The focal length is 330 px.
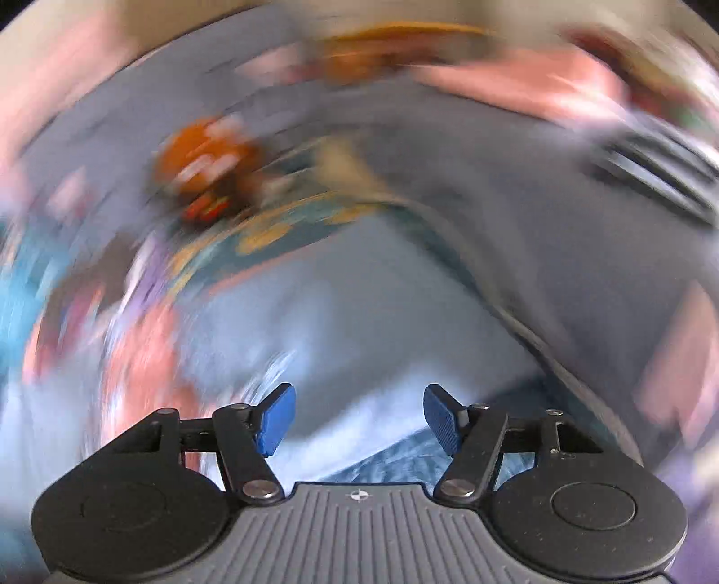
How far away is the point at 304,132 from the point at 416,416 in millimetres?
638

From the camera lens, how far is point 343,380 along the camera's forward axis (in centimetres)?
29.9

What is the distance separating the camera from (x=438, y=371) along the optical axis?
0.287 metres

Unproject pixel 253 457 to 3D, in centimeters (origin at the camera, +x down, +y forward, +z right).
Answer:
(3.1, 6.6, -2.4)

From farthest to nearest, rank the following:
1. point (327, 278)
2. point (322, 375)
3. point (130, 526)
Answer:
point (327, 278) > point (322, 375) > point (130, 526)

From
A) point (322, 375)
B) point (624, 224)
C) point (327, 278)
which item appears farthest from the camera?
point (327, 278)

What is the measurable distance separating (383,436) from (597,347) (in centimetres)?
18.2

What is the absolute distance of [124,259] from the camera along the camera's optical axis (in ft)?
1.563

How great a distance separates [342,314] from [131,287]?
37.0 centimetres

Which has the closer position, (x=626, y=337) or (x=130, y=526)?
(x=130, y=526)

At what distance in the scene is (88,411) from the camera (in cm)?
32.2

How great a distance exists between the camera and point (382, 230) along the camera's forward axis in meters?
0.463

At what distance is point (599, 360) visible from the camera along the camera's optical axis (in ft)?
0.669

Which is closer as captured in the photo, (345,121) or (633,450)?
(633,450)

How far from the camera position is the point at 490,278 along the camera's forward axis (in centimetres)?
33.3

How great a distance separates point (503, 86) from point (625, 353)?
30.5 centimetres

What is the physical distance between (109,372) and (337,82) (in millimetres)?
687

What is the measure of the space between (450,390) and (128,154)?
0.801 m

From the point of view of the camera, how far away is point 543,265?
240mm

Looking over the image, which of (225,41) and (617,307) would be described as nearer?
(617,307)

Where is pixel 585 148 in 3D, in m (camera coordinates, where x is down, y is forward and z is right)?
(-0.134, 0.201, 0.180)

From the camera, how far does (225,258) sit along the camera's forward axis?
510mm

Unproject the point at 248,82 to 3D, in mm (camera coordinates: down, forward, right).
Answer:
(-502, 567, -249)
